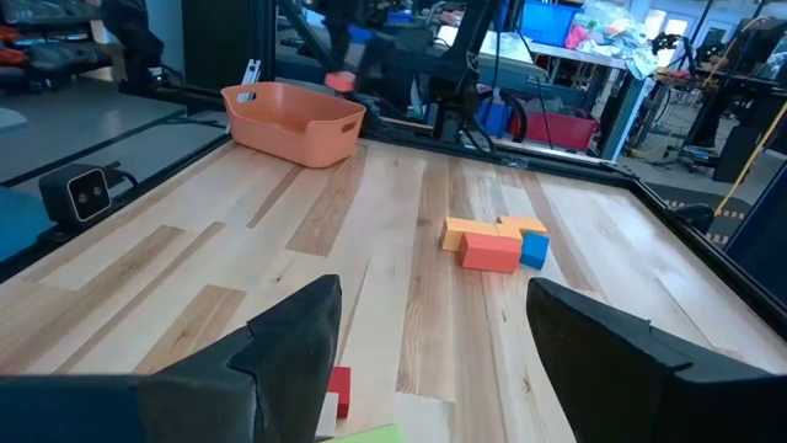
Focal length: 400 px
Only counting the approach direction, the blue block located at (x=536, y=241) is forward of the fingertip plane by 34.8 centimeters.
The camera's distance to the red block located at (x=490, y=252) comes out to 43.2 centimeters.
With the gripper as reference, the blue block located at (x=536, y=241) sits to the right.
Compared with the fingertips, the red block located at (x=490, y=252) sits off to the side by 8.7 centimeters right.
